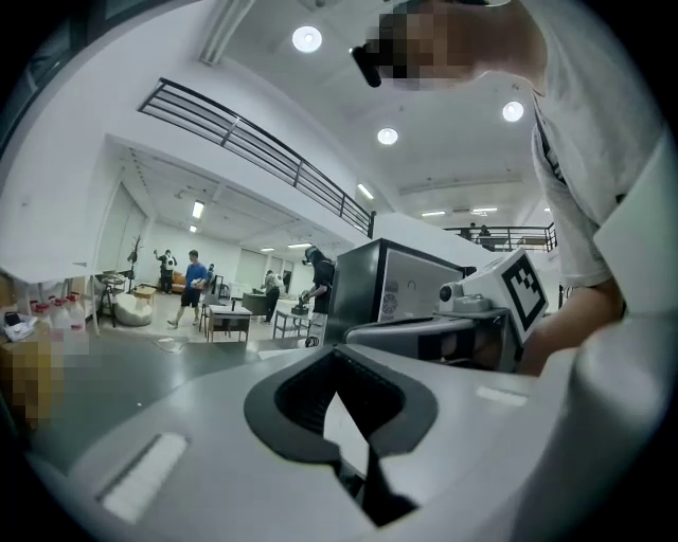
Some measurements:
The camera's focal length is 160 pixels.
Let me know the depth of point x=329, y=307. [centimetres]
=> 68 centimeters.
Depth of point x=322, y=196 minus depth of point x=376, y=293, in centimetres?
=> 334 centimeters.
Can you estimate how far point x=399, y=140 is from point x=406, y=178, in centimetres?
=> 184 centimeters.
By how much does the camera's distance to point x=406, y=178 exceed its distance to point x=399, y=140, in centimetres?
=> 158 centimeters.
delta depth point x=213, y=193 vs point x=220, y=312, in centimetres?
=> 68 centimeters.
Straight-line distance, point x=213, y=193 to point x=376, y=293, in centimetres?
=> 389 centimeters.
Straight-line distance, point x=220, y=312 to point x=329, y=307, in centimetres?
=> 220 centimeters.
